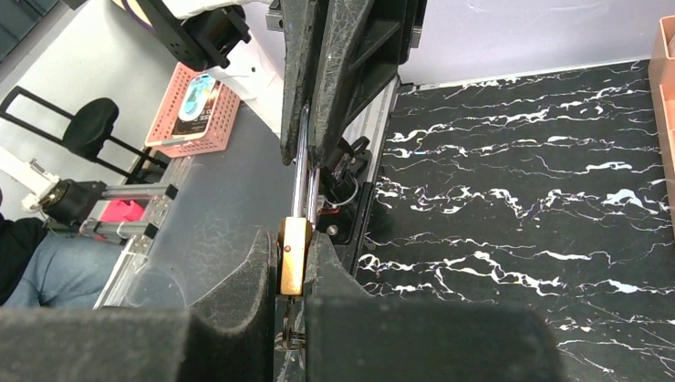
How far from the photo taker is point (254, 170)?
87.3 cm

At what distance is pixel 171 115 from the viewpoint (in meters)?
1.02

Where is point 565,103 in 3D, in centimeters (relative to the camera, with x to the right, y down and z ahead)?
(36.8, -14.1, 65.3)

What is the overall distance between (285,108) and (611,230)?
0.53m

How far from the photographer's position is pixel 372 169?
28.83 inches

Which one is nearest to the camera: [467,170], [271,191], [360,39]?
[360,39]

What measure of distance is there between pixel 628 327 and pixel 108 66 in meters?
2.68

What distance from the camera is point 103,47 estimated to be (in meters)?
2.29

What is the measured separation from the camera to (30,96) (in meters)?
1.78

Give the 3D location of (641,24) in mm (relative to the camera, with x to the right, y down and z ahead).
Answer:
(482, -265, 647)

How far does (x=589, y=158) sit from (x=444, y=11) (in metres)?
0.34

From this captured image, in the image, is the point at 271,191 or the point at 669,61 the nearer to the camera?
the point at 669,61

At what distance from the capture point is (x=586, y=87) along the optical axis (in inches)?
25.72

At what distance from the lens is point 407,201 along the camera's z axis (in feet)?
2.19

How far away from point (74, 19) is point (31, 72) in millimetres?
417

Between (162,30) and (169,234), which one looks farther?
(169,234)

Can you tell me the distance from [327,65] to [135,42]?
2.82 meters

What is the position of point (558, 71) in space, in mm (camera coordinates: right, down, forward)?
(380, -206, 696)

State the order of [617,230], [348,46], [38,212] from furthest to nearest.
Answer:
1. [38,212]
2. [617,230]
3. [348,46]

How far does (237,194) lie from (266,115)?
34.2cm

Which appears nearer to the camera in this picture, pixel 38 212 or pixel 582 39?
pixel 582 39

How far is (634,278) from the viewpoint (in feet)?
1.58

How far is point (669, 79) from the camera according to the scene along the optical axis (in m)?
0.55
